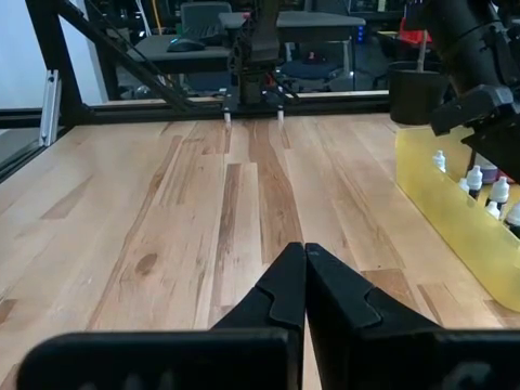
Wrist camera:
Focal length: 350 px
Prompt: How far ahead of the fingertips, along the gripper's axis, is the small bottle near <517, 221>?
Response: Roughly 20.7 centimetres ahead of the tips.

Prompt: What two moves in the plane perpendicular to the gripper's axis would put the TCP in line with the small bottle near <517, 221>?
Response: The sideways and vertical offset from the gripper's axis to the small bottle near <517, 221> is 22.3 centimetres to the right and 8.3 centimetres down.

